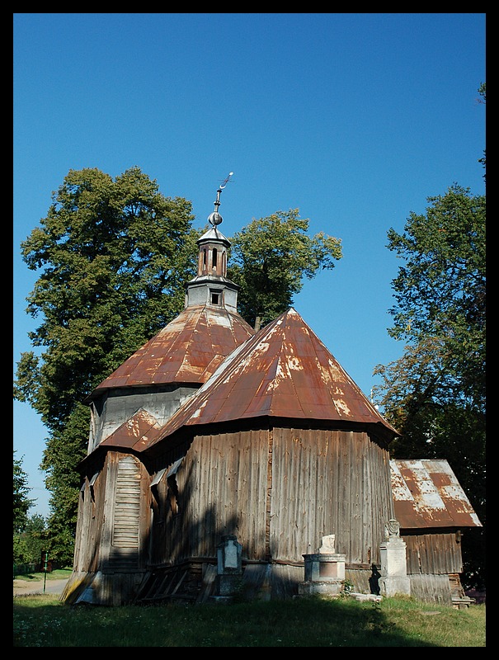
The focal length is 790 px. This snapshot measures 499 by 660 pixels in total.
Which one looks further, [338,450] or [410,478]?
[410,478]

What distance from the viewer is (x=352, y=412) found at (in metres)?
21.4

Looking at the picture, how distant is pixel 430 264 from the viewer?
98.0 feet

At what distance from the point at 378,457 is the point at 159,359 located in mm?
11498

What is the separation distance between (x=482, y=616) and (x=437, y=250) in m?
15.8

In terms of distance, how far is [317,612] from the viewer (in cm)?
1505

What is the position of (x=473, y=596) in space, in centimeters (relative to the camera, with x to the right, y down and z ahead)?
(1113, 1324, 3916)

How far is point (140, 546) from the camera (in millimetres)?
26672

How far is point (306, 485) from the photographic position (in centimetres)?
2056

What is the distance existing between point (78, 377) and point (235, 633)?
2413cm

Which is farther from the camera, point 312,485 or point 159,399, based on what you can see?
point 159,399

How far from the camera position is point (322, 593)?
1720 cm

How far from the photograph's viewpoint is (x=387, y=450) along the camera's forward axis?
23.2 metres

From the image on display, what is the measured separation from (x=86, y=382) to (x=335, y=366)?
53.6 feet

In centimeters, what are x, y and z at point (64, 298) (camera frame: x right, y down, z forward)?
(-846, -145, 3600)

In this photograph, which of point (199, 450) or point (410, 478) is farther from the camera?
point (410, 478)

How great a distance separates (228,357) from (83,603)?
979 cm

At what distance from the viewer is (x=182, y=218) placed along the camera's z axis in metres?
40.5

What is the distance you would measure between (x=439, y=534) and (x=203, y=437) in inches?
350

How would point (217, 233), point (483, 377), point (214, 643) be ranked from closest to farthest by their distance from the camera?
point (214, 643) < point (483, 377) < point (217, 233)

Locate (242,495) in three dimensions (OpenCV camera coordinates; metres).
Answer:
(-0.20, 4.36, 20.73)

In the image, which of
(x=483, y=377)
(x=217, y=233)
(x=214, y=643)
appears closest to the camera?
(x=214, y=643)

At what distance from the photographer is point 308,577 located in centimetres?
1770
